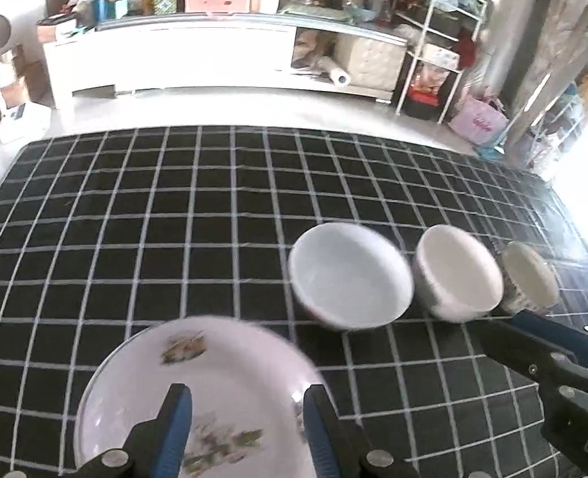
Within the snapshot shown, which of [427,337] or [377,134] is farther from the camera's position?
[377,134]

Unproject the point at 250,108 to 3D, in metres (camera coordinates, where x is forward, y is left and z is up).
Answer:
(1.301, 0.156, 0.522)

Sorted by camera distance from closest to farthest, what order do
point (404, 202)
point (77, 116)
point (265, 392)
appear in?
1. point (265, 392)
2. point (404, 202)
3. point (77, 116)

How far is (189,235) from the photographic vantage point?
32.4 cm

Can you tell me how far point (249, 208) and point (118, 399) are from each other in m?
0.233

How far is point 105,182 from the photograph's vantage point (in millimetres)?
358

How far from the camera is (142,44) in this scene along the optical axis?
1143 millimetres

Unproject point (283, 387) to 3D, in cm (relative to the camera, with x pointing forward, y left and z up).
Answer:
(22.5, 0.5, -10.3)

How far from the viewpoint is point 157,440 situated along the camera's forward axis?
73 mm

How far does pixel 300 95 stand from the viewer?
146.0 cm

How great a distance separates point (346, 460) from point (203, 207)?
1.030 feet

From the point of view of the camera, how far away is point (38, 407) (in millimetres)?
184

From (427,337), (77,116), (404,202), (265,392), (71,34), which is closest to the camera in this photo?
(265,392)

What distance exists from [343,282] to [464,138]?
1.623 m

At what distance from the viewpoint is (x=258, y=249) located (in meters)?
0.327

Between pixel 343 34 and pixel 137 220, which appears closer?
pixel 137 220

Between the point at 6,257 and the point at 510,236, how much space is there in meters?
0.639

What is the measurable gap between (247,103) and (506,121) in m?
1.246

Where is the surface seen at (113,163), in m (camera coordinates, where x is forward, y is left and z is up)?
(0.384, 0.219, 0.103)

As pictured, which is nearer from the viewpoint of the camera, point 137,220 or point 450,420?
point 450,420

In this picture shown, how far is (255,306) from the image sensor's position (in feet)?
0.934

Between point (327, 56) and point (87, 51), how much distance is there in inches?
43.42

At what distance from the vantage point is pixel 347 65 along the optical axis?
1462mm
